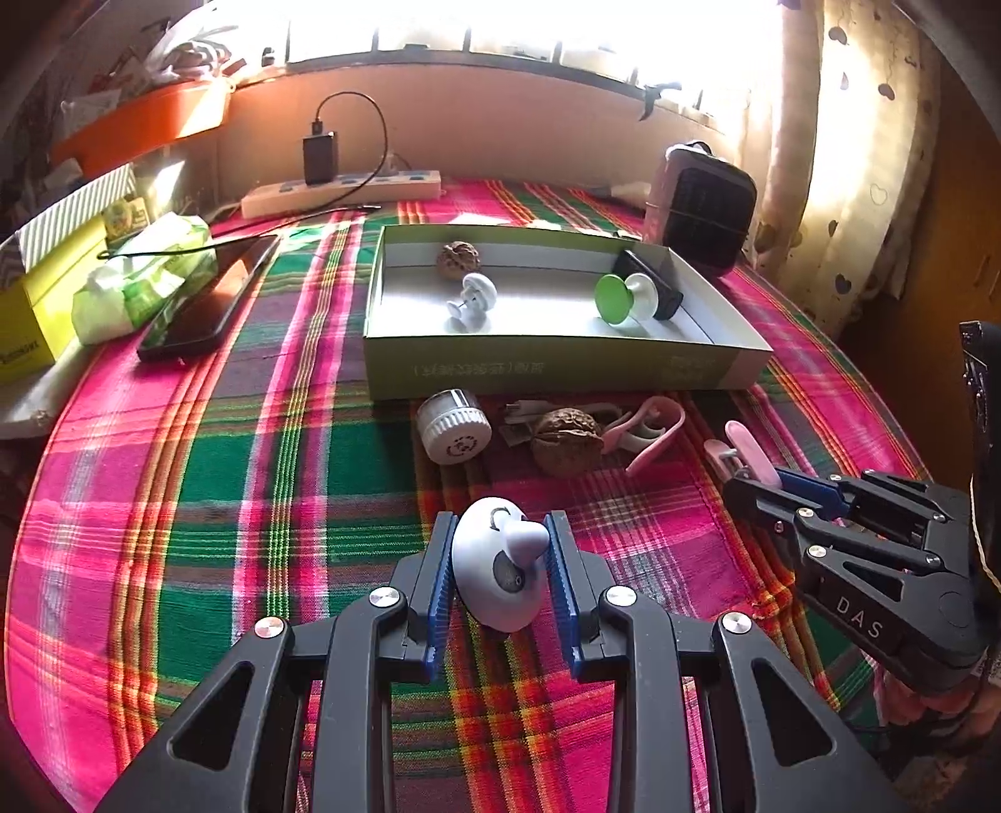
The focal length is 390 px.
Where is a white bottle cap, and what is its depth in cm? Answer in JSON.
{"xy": [453, 427], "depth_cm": 13.9}
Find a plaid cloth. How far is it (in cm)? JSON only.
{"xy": [227, 489], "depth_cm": 13.2}
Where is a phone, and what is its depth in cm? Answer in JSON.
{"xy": [193, 323], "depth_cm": 18.7}
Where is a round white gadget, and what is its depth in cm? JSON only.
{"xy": [498, 551], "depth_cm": 9.7}
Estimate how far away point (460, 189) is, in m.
0.448
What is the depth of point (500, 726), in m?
0.094
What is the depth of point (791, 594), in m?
0.126
